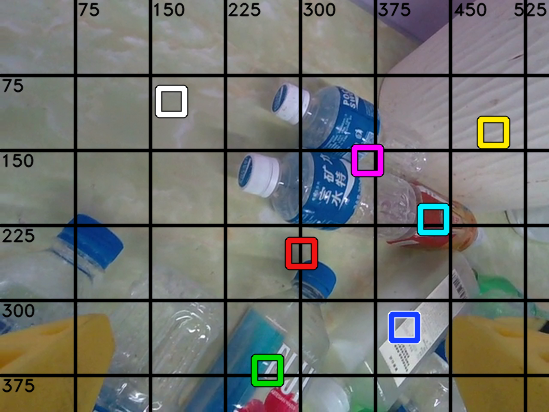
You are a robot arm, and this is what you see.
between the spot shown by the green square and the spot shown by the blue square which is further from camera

spot shown by the blue square

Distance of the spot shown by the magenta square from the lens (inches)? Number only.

12.1

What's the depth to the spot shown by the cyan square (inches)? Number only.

12.4

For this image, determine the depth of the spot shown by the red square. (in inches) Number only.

11.8

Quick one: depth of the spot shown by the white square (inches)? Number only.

10.6

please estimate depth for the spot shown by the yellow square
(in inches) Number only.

11.3

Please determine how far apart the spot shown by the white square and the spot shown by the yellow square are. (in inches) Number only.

10.7

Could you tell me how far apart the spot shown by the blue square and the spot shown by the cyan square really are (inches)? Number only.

4.2

